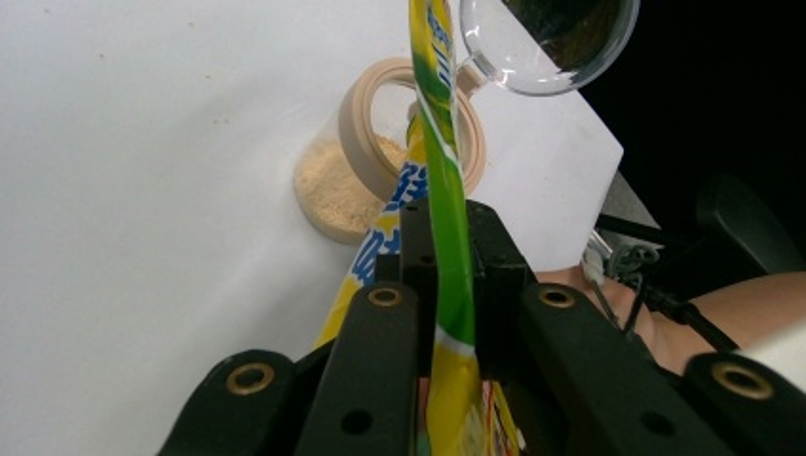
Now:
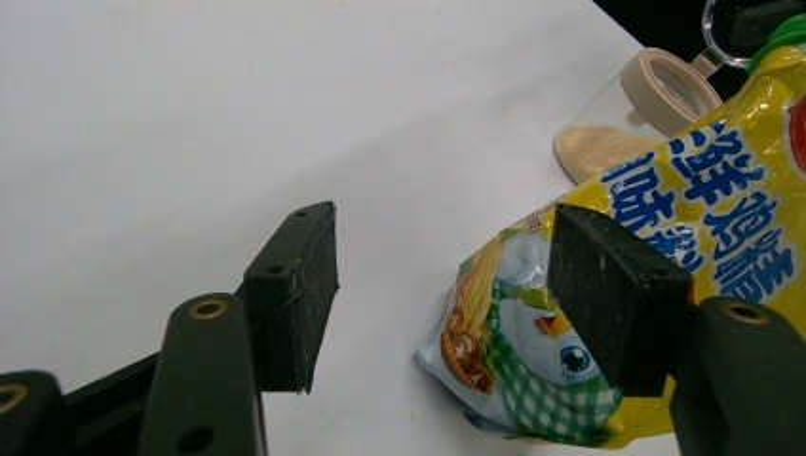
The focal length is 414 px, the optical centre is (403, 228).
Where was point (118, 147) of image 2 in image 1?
out of view
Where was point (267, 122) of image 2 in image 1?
out of view
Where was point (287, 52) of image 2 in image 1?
out of view
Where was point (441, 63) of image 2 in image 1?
[102, 59]
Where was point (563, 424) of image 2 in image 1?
out of view
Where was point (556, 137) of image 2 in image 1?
[299, 160]
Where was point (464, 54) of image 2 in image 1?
[154, 32]
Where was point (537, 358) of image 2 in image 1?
out of view
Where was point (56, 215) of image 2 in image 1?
out of view
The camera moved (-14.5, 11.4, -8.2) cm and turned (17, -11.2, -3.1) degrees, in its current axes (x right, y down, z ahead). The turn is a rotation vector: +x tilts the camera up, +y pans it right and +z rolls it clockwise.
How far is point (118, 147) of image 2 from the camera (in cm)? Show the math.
Match in image 1: out of view, so can't triangulate
Estimated depth ≈ 20.7 cm
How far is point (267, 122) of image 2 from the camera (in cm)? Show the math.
Match in image 1: out of view, so can't triangulate
Estimated depth ≈ 25.1 cm
